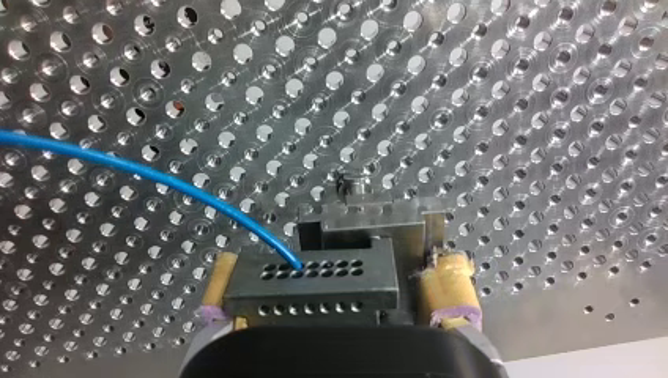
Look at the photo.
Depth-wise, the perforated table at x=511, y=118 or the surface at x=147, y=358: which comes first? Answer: perforated table at x=511, y=118
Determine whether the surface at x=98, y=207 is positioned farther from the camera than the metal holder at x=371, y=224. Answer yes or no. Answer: yes
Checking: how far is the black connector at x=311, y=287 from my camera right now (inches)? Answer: 4.4
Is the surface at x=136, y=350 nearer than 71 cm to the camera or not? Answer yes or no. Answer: yes
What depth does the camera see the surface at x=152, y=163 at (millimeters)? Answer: 247
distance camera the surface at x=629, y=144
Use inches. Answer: 10.0
